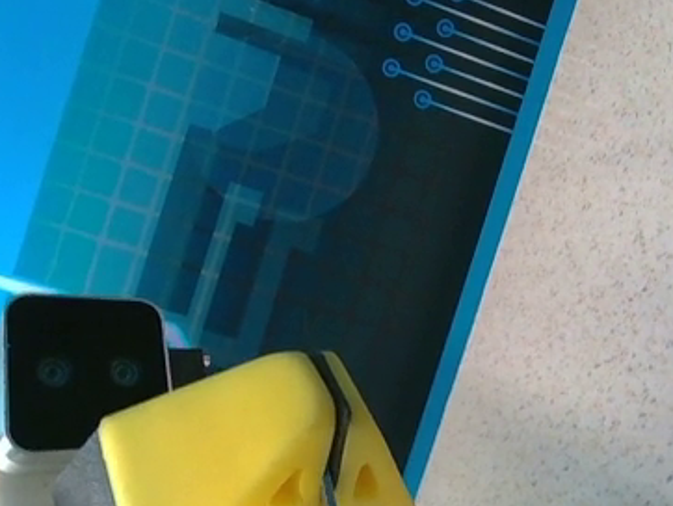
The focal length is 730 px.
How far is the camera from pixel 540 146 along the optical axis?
63.3 centimetres

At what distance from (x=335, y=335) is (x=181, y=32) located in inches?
12.64

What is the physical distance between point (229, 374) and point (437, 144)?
63.7 cm

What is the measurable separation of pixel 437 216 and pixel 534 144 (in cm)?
12.3

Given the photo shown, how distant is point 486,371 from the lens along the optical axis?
23.10 inches

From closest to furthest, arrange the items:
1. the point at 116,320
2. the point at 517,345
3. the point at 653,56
the point at 116,320 → the point at 653,56 → the point at 517,345

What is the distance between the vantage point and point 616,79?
53.4 cm

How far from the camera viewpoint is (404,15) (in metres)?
0.716

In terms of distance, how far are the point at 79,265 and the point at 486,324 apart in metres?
0.372

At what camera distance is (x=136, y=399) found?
186 mm

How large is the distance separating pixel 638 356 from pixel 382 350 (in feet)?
1.130

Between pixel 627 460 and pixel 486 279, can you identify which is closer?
pixel 627 460

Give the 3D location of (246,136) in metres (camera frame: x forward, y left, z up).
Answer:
(0.694, 0.086, 0.110)

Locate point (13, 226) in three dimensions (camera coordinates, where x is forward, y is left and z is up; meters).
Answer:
(0.659, 0.294, 0.024)

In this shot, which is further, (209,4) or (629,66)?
(209,4)

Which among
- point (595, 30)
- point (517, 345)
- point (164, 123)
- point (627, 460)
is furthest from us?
point (164, 123)

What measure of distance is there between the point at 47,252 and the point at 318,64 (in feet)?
1.014

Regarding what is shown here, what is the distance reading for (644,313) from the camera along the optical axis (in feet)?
1.332

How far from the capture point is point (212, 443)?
10.3 cm

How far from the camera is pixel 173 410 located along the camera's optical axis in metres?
0.109

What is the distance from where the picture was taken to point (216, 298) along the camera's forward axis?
692mm

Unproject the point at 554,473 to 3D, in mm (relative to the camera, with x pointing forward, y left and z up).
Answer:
(439, -133, -135)

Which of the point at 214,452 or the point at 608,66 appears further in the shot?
the point at 608,66
